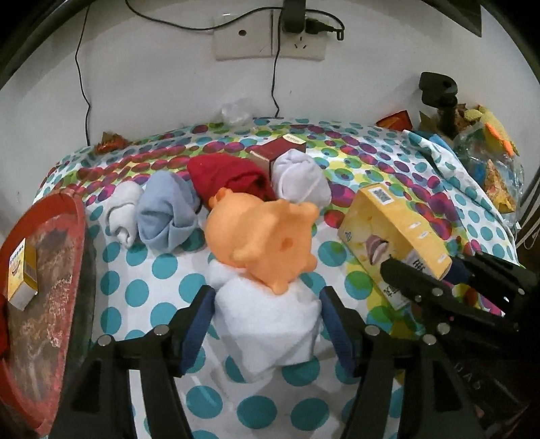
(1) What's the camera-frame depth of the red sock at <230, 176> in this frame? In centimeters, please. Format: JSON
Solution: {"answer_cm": 13.6}
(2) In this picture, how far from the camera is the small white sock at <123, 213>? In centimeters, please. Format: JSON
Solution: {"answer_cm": 13.7}
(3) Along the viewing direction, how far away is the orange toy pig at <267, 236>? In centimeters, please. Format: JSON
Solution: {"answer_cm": 8.8}
